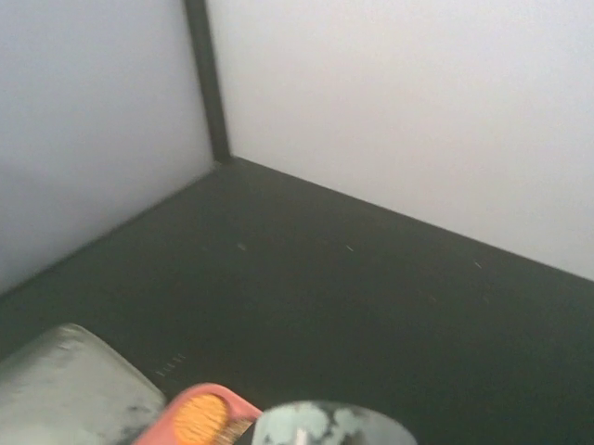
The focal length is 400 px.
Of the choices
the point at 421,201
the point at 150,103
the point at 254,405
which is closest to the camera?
the point at 254,405

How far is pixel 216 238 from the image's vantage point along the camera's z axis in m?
0.602

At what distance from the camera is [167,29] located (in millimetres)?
667

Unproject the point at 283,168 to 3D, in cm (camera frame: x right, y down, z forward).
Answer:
(-2.4, -10.3, 76.7)

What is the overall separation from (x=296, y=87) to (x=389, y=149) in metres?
0.183

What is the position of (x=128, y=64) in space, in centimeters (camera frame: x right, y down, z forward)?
(-26.0, -24.5, 63.4)

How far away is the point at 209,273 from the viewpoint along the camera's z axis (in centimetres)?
54.1

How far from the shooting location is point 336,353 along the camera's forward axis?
43.1 centimetres

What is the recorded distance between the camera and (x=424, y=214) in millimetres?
624

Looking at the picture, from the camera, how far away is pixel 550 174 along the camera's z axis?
478 millimetres

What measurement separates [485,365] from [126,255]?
48.3 centimetres

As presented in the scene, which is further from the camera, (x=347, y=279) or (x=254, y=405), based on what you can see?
(x=347, y=279)

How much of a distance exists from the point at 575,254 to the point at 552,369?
0.187 m

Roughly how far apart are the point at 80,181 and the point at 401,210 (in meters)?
0.507

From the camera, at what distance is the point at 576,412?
1.188 ft

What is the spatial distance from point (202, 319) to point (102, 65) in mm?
407

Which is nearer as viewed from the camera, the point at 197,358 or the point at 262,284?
the point at 197,358

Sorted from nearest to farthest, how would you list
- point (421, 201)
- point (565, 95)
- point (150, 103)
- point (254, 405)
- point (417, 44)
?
1. point (254, 405)
2. point (565, 95)
3. point (417, 44)
4. point (421, 201)
5. point (150, 103)

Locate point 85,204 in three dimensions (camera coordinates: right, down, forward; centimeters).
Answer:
(-33.5, -2.9, 65.5)

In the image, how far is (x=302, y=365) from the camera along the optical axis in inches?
16.56

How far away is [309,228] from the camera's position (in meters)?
0.610

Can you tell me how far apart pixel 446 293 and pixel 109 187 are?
54.9 cm
